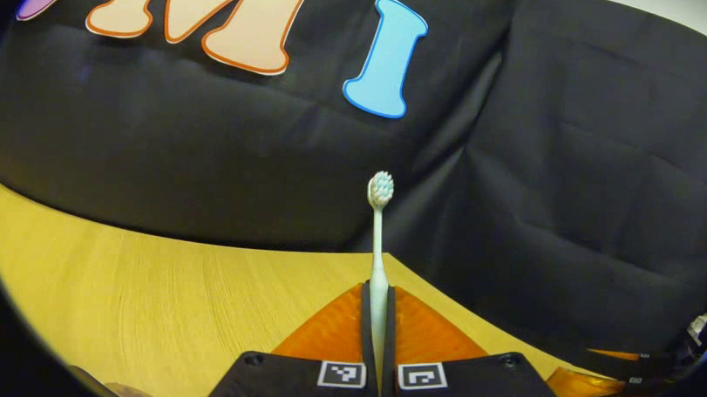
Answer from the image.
Tell me the distance from the camera to the spot at pixel (175, 48). [cm]
Roughly 28.6 centimeters.
Give me the depth of the spot at pixel (546, 197). [cm]
Roughly 59.2 centimeters.
Taking 90 centimeters as the threshold, is the spot at pixel (501, 146) beyond it from the camera? Answer yes or no.
No.
How far off is the spot at pixel (252, 196) from whoever took this picture, in cm?
Roughly 47.4 centimeters.
Quick one: depth of the spot at pixel (349, 182), in cm?
Roughly 58.0 centimeters.
